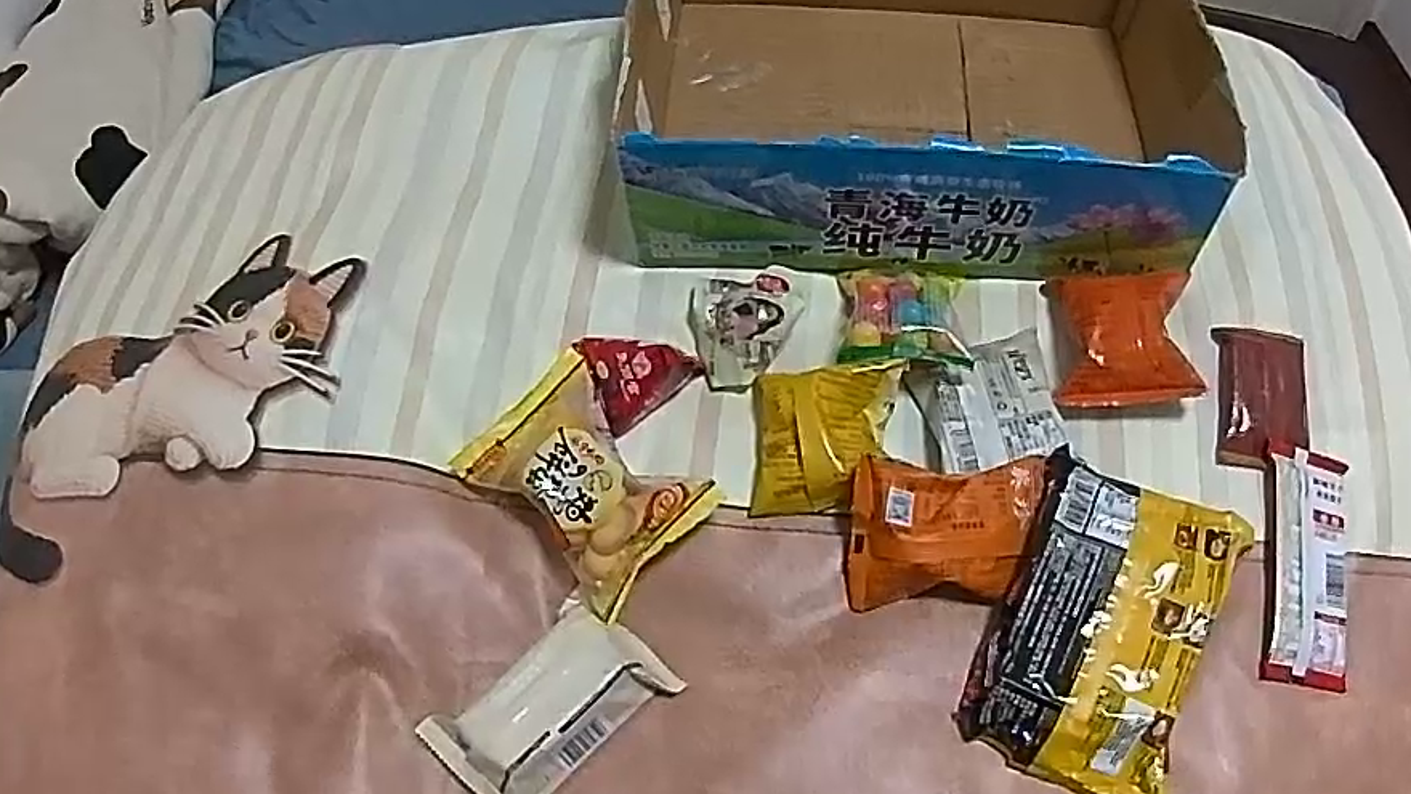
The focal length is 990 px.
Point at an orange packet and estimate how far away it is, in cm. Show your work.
Pixel: (921, 528)
Endpoints: (849, 533), (1026, 533)
Size in pixels = 1026 - 849 = 177 px
Real size ≈ 8.4 cm
Distance from the camera = focal length * real size / size in pixels = 990 * 8.4 / 177 = 47.0 cm
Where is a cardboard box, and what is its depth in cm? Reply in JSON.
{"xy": [930, 79], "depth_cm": 56.0}
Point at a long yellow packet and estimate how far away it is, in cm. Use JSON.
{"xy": [1091, 652], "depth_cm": 41.7}
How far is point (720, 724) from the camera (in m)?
0.423
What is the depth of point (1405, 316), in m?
0.491
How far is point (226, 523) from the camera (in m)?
0.436
